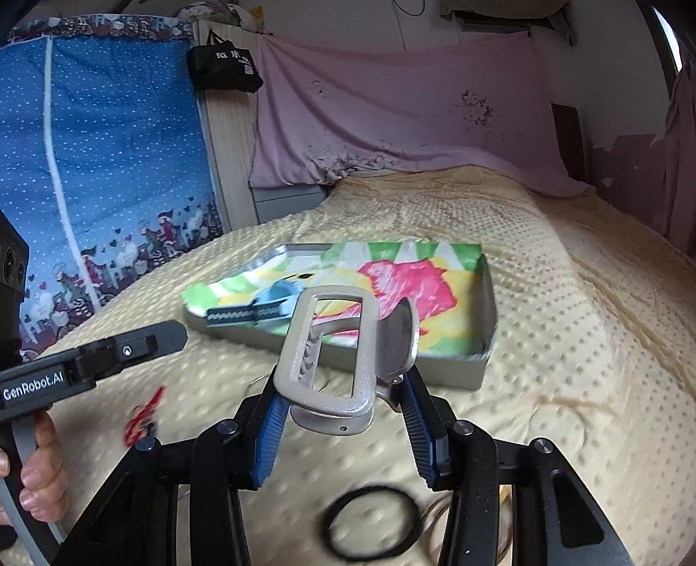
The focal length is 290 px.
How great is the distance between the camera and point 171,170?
94.6cm

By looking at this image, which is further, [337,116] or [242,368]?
[337,116]

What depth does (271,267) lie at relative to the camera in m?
0.483

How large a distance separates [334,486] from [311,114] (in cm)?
171.6

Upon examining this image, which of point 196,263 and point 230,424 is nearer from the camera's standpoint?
point 230,424

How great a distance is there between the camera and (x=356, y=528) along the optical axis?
114 millimetres

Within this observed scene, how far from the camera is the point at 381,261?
43.8 cm

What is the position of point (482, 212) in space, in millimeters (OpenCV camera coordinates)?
(363, -194, 696)

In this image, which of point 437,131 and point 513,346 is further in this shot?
point 437,131

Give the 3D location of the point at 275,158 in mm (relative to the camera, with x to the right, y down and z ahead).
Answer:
(-391, -680, 1417)

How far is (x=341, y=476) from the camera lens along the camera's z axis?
14.7 centimetres

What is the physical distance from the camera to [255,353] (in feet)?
0.891

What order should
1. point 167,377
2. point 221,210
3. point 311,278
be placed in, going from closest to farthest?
1. point 167,377
2. point 311,278
3. point 221,210

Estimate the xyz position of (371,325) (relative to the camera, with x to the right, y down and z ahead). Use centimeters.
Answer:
(1.0, 1.8, 11.9)

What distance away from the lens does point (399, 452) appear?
15.8cm

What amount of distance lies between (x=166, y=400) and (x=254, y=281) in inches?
9.94

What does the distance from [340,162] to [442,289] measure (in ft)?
3.801

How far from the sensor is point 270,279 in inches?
17.63

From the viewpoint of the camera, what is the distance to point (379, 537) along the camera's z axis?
10.8cm

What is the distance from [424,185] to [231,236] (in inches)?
32.16

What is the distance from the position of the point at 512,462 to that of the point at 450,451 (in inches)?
0.77

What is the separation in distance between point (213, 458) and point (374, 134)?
154.0 centimetres

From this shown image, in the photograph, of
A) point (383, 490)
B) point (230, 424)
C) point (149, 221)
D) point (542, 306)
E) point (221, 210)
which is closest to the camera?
point (230, 424)
